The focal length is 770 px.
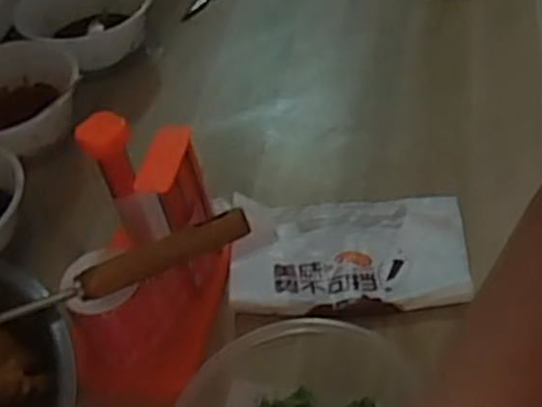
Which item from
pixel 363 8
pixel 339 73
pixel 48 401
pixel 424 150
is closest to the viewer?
pixel 48 401

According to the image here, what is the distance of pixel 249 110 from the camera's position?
92.5cm

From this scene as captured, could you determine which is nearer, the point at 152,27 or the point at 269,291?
the point at 269,291

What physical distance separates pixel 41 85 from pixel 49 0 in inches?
6.60

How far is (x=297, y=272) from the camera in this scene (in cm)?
71.7

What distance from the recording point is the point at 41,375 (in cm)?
60.6

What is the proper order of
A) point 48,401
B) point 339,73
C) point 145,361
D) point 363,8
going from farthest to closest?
point 363,8 > point 339,73 > point 145,361 > point 48,401

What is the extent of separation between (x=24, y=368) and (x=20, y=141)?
33.2cm

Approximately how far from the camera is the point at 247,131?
2.915 ft

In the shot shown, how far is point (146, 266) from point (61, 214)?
296 millimetres

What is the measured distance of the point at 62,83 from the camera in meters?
0.968

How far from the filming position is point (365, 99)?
35.55 inches

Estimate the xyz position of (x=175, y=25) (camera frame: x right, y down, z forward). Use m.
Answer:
(-0.135, -0.254, 1.105)

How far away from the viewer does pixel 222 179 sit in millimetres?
816

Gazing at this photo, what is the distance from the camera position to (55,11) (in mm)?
1069

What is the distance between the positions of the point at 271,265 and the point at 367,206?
0.385ft

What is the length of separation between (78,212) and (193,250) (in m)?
0.303

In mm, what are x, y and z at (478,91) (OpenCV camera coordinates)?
(245, -132, 885)

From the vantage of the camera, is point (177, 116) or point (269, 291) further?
point (177, 116)

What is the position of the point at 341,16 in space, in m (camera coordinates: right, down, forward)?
(0.097, -0.256, 1.042)

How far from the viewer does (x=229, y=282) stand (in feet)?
2.343

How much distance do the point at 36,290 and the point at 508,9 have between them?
684 mm

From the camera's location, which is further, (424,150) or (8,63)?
(8,63)
